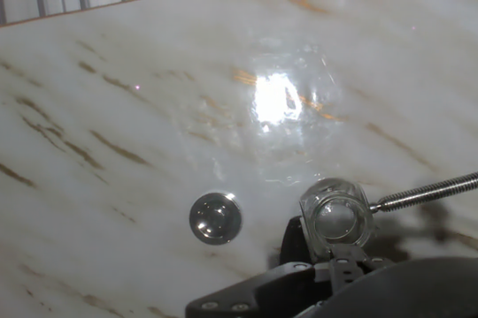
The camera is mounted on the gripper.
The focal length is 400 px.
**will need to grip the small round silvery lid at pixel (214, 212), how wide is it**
2.1 in wide.

